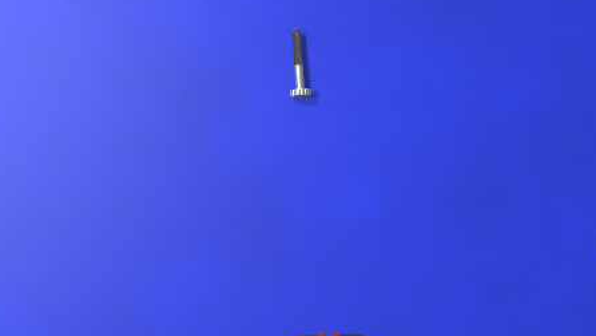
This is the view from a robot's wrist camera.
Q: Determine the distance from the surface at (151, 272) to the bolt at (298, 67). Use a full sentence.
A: The direct distance between the surface at (151, 272) and the bolt at (298, 67) works out to 4.4 in.
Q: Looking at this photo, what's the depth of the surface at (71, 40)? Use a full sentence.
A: Judging by eye, the surface at (71, 40) is 11.3 in from the camera.
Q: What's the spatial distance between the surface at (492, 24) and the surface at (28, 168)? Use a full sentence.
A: As the crow flies, the surface at (492, 24) to the surface at (28, 168) is 8.7 in.
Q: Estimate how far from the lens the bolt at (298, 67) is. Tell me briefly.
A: The bolt at (298, 67) sits 11.2 in from the camera.
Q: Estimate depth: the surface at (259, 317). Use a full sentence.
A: The surface at (259, 317) has a depth from the camera of 11.3 in.
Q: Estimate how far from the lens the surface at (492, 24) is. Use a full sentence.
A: Measured from the camera, the surface at (492, 24) is 11.8 in away.
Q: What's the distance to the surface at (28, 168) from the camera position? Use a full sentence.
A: From where the picture was taken, the surface at (28, 168) is about 11.2 in away.
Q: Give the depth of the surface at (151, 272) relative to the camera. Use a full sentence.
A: From the lens, the surface at (151, 272) is about 11.2 in away.
